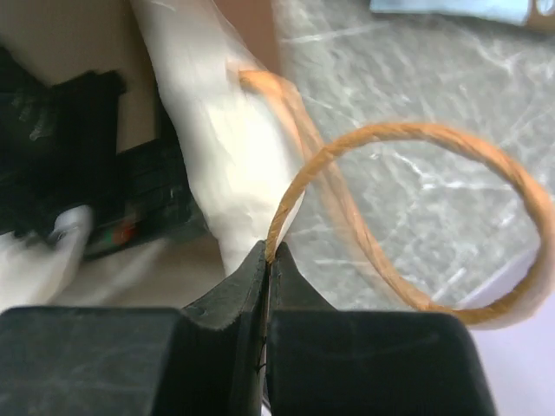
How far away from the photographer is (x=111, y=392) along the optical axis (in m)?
0.029

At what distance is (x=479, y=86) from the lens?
0.455 m

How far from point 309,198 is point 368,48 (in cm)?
20.0

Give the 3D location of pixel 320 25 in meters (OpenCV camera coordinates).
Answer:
(0.043, -0.214, 0.401)

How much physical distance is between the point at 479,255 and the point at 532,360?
0.477 feet

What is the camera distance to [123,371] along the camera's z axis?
0.099 ft

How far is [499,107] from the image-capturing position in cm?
46.5

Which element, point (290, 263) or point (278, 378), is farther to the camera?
point (290, 263)

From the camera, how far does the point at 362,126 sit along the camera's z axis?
0.431 metres

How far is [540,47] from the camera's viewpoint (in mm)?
463

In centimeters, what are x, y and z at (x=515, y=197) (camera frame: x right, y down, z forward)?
(34.0, -1.3, 49.4)

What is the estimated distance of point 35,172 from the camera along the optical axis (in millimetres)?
131

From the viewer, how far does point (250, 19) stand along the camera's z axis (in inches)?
15.14

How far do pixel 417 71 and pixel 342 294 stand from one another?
12.13 inches

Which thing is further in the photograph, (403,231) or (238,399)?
(403,231)

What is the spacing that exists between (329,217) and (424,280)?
0.176 metres

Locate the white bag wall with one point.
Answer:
(218,130)

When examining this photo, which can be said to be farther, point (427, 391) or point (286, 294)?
point (286, 294)
